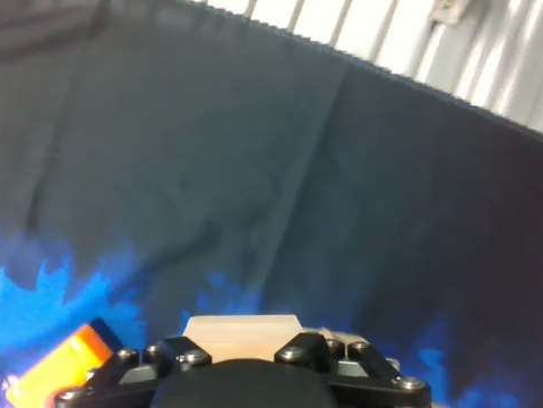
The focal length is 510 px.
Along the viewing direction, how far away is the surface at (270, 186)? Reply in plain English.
I'd estimate 45.7 cm.
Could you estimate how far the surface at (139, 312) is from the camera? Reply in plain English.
About 45.3 cm from the camera.
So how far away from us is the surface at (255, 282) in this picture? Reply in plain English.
The surface at (255, 282) sits about 46.1 cm away.
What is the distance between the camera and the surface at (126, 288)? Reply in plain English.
Its depth is about 45.1 cm.
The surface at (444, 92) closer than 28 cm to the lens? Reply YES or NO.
NO
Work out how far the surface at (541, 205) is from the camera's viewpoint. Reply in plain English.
47.9 cm from the camera.
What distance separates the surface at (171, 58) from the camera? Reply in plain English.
It's 44.3 cm away.
